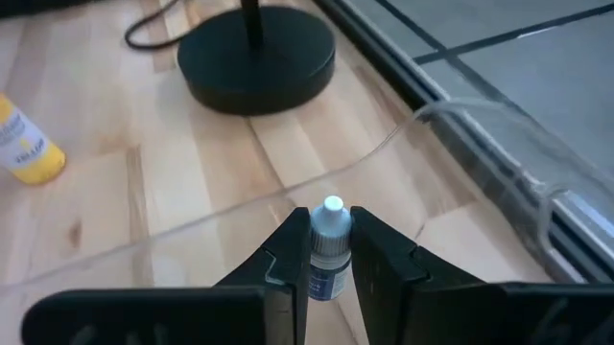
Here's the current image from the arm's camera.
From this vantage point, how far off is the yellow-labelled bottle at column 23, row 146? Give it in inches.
8.5 in.

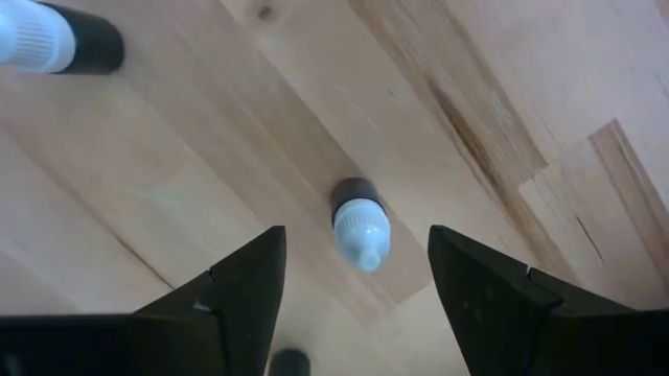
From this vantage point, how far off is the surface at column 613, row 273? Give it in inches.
5.9 in.

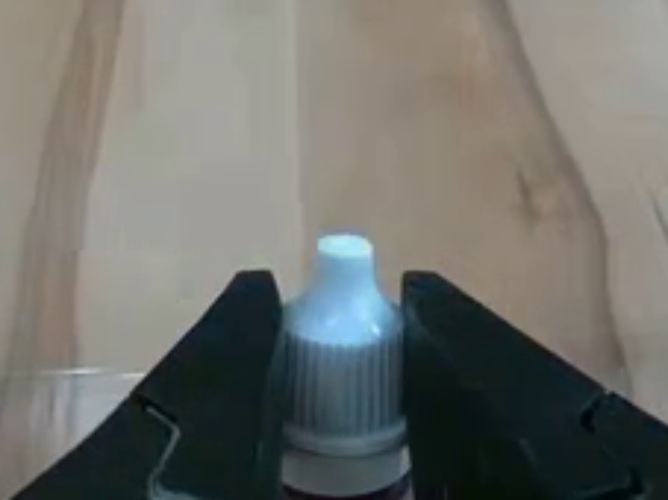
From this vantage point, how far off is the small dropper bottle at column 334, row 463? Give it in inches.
3.9 in.

